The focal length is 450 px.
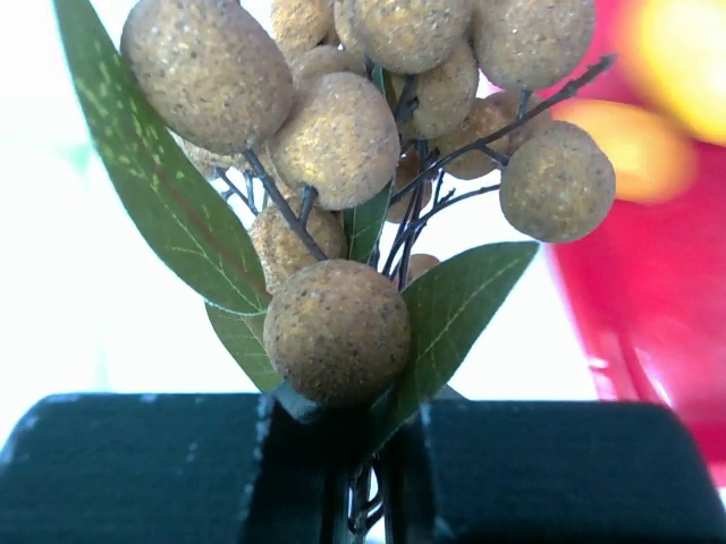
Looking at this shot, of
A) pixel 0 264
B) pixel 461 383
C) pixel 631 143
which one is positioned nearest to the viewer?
pixel 631 143

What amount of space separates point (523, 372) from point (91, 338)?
32.02 inches

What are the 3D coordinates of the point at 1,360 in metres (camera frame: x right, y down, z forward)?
(-0.609, 0.143, 0.729)

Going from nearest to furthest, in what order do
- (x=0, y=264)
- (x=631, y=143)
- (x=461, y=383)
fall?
(x=631, y=143), (x=461, y=383), (x=0, y=264)

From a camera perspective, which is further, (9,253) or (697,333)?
(9,253)

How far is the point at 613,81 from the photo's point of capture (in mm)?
311

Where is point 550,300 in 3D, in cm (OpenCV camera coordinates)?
(14.9, 2.1, 36.1)

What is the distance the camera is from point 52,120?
85.5 centimetres

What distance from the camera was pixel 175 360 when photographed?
0.68m

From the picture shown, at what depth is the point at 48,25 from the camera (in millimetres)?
648

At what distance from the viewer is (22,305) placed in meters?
0.77

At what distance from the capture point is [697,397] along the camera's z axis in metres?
0.28

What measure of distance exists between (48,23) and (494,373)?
2.554 ft

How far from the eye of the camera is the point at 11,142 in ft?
2.61

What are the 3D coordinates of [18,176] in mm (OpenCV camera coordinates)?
(-633, -179, 794)

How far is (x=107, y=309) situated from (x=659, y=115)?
87.8 centimetres

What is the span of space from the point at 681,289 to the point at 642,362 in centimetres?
5.4

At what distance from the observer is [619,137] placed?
277mm

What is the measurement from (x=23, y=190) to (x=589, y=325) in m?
0.94

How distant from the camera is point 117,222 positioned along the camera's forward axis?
2.596ft

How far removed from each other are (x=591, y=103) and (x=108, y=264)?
2.699 ft

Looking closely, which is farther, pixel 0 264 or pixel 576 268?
pixel 0 264

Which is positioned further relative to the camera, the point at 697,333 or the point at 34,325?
the point at 34,325
